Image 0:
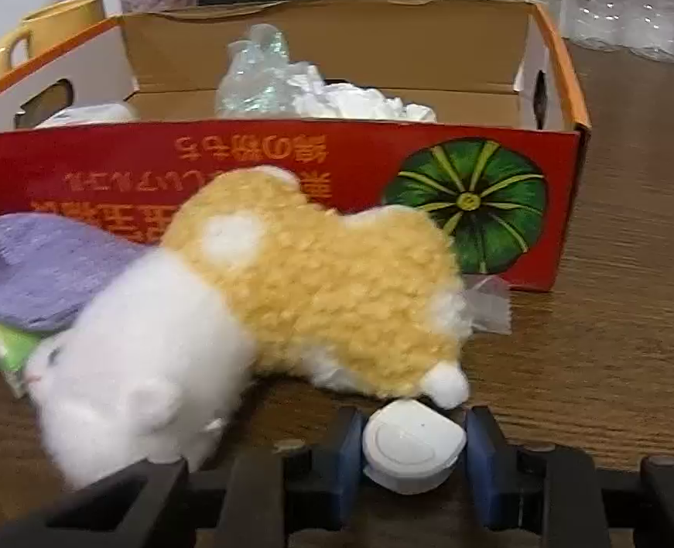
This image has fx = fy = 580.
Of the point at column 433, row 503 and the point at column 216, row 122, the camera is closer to the point at column 433, row 503.
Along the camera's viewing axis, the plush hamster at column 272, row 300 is 16 cm out.
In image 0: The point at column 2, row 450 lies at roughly 18 cm from the camera.
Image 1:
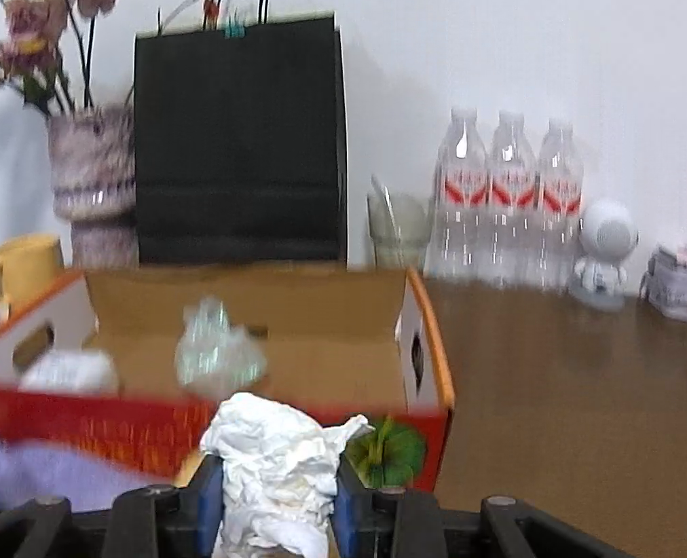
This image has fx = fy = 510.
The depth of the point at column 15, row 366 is 34 cm.
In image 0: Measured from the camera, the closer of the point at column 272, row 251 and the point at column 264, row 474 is the point at column 264, row 474.
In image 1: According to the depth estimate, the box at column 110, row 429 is 26 cm from the camera.
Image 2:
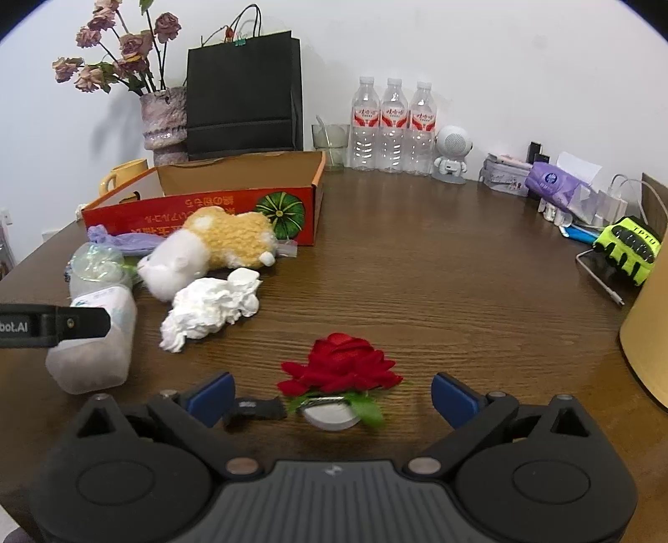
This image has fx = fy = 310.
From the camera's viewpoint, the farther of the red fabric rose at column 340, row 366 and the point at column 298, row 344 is the point at column 298, row 344.
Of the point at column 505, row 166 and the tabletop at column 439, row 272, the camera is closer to the tabletop at column 439, row 272.
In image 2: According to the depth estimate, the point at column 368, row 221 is 42 cm from the camera.
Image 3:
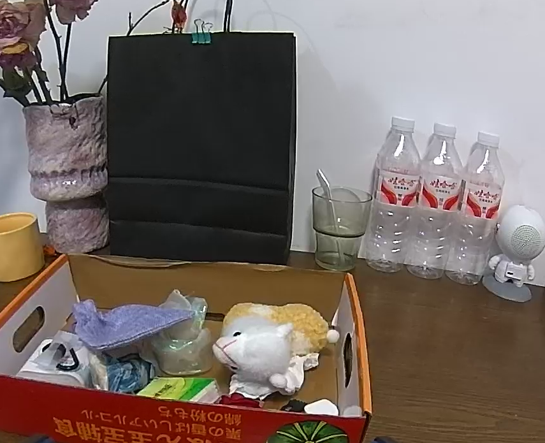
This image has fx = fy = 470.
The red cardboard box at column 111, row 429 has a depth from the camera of 32 cm.
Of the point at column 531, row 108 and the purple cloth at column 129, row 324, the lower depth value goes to the purple cloth at column 129, row 324.
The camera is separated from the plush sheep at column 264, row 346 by 37 cm.
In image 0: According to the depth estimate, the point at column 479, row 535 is 14 cm from the camera.
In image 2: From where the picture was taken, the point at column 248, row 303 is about 24 cm away.
